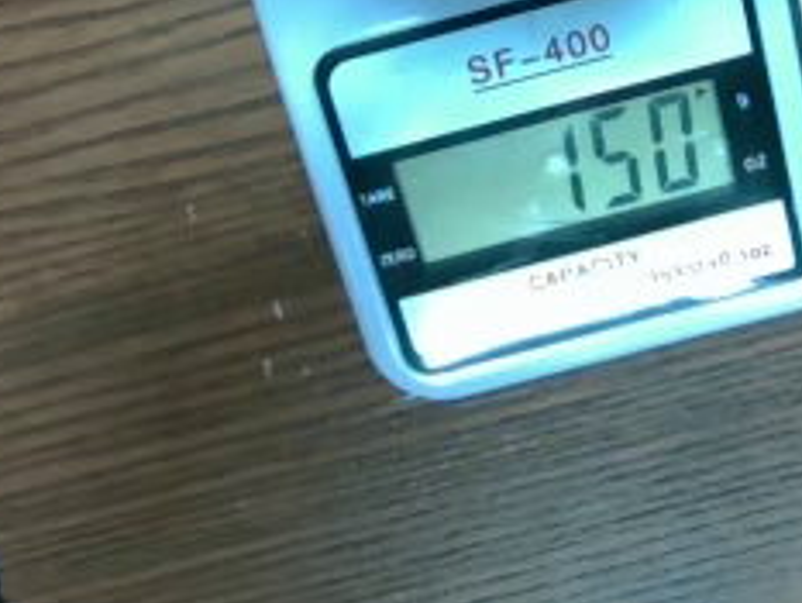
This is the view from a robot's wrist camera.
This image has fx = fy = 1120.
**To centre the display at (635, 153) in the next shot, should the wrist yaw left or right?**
right

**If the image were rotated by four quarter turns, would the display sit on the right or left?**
right

